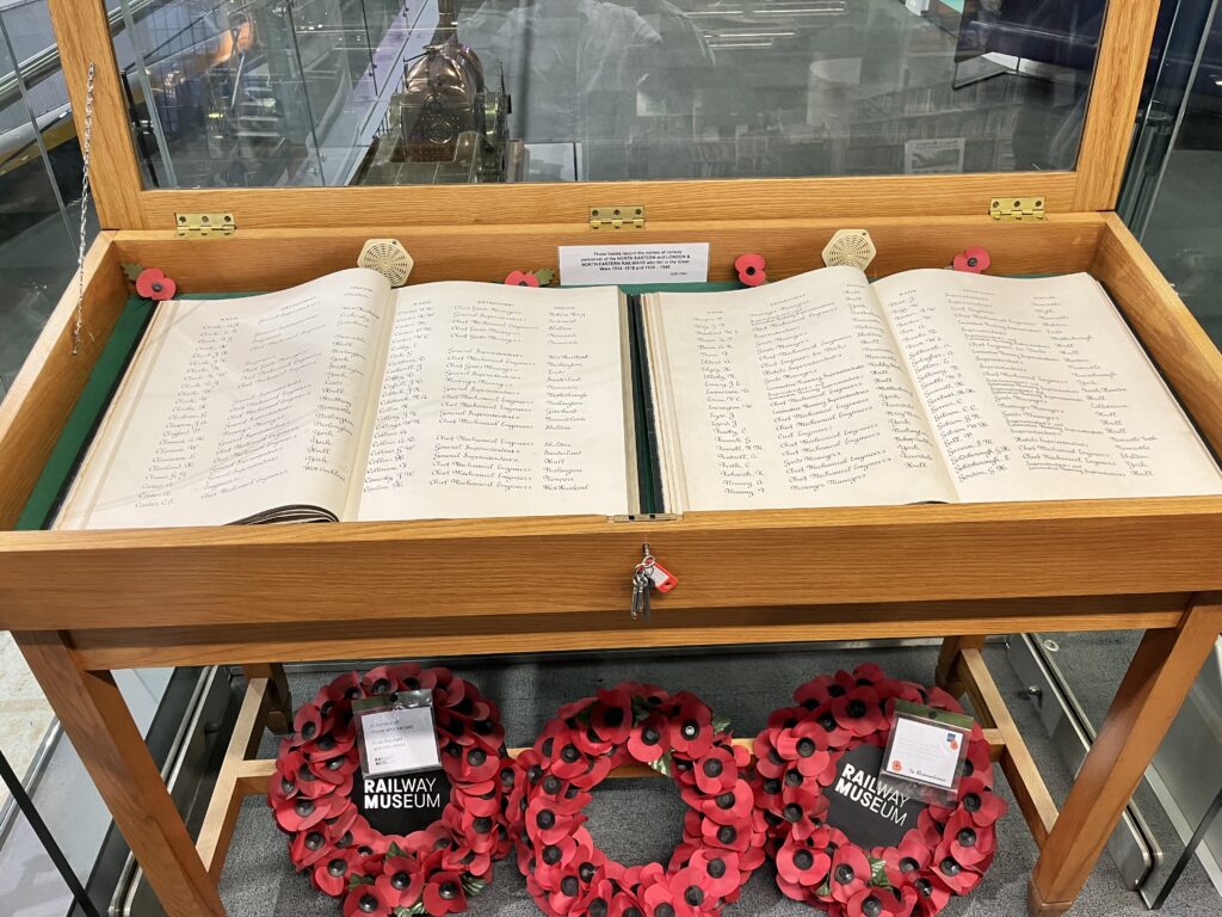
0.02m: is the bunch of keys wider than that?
yes
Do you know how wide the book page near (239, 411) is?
0.3m, roughly.
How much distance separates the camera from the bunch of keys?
That's 1.5m.
